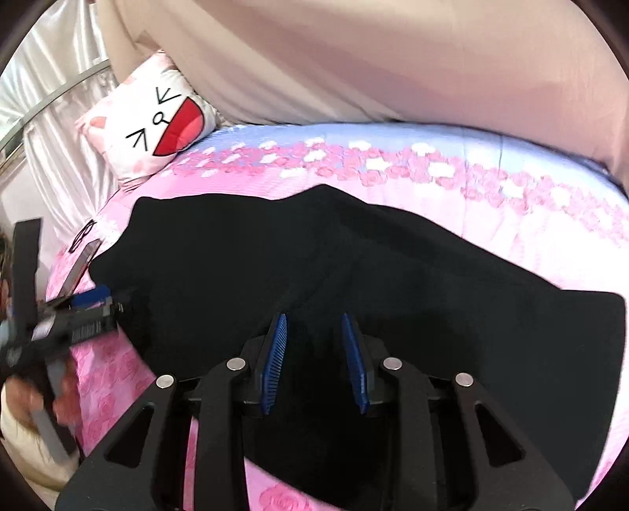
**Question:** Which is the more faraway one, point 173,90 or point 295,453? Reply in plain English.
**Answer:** Probably point 173,90.

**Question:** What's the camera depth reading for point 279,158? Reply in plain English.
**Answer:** Roughly 38.7 centimeters.

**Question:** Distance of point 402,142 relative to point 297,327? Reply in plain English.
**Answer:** About 33.1 centimeters, straight-line.

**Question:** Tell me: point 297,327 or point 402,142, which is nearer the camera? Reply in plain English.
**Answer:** I'd say point 297,327.

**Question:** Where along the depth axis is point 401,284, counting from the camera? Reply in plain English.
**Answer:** Its depth is about 16.2 centimeters.

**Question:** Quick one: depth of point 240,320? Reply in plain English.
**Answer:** Maybe 17.6 centimeters.

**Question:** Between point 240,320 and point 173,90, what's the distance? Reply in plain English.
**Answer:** 67.1 centimeters or so.

